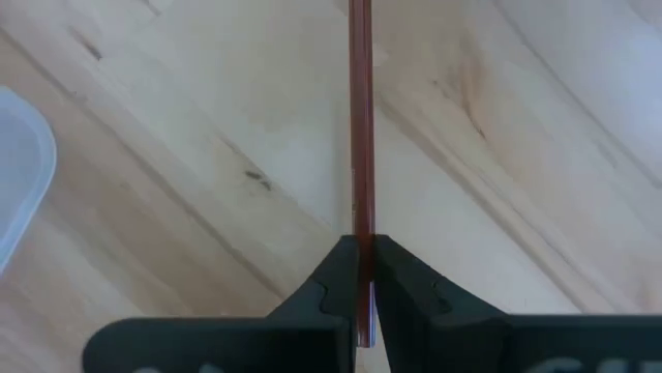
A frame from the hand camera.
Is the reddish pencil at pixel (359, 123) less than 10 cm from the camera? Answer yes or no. no
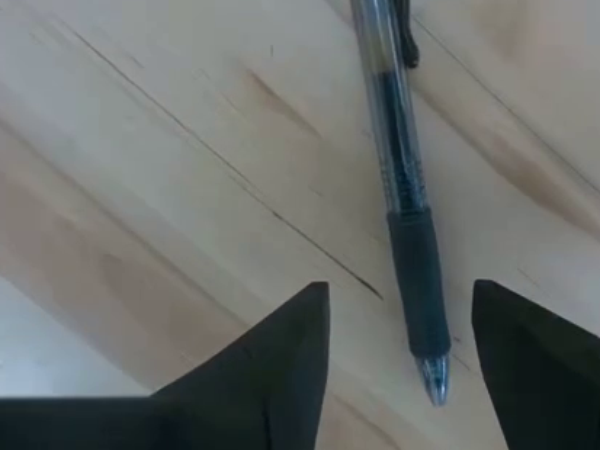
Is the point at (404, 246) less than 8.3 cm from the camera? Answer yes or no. no
